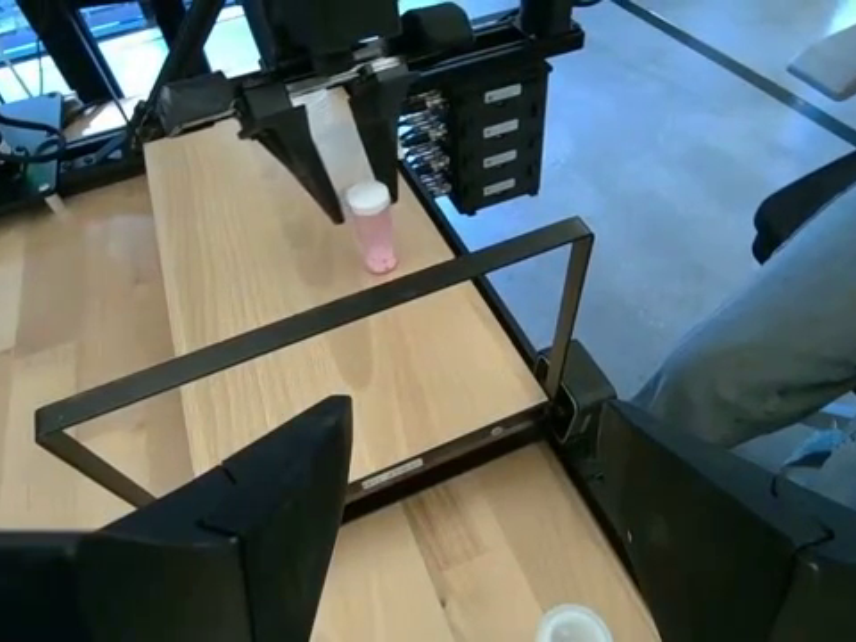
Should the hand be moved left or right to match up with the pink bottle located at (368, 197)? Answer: Looks like left.
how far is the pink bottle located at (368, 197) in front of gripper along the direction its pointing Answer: Looks like 0.269 meters.
